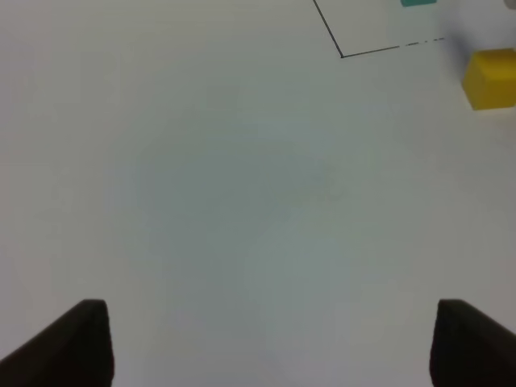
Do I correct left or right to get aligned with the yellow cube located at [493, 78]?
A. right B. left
A. right
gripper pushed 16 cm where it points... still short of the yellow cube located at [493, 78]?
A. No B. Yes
B. Yes
